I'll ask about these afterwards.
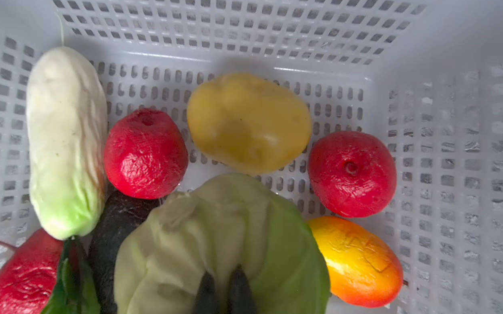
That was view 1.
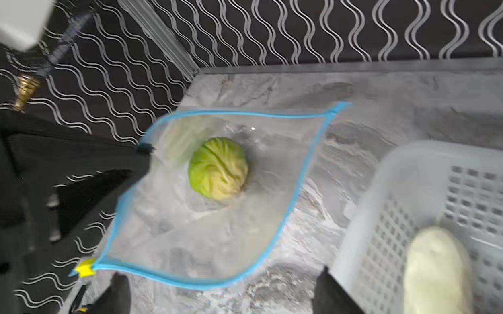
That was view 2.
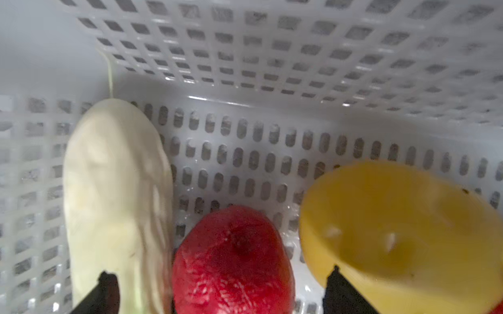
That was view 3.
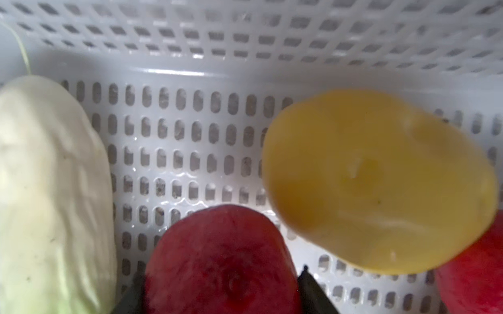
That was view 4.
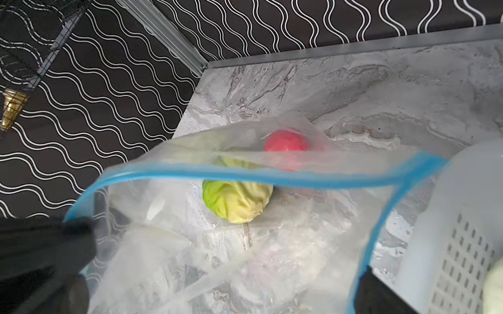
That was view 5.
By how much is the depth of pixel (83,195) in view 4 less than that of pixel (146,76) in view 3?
0.023 meters
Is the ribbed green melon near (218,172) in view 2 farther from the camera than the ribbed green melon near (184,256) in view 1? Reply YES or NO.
YES
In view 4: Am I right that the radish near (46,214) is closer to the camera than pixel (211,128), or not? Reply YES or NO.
YES
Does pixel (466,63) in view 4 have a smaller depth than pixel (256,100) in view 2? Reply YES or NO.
YES
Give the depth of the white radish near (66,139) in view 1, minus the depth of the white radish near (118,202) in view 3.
0.051 meters
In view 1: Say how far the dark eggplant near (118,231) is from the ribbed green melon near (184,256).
Approximately 0.109 meters
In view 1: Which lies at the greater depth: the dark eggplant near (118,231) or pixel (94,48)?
Pixel (94,48)
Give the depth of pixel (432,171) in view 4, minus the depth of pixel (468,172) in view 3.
-0.066 meters
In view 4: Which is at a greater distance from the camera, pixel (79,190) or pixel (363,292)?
Pixel (363,292)
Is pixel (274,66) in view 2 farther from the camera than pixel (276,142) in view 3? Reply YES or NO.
YES
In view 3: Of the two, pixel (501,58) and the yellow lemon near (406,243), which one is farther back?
The yellow lemon near (406,243)
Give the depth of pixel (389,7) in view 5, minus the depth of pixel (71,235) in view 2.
0.243 meters
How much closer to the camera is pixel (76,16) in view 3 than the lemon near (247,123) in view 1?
0.094 meters
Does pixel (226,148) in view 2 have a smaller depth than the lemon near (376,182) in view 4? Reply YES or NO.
NO
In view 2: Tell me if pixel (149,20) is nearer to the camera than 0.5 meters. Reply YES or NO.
NO
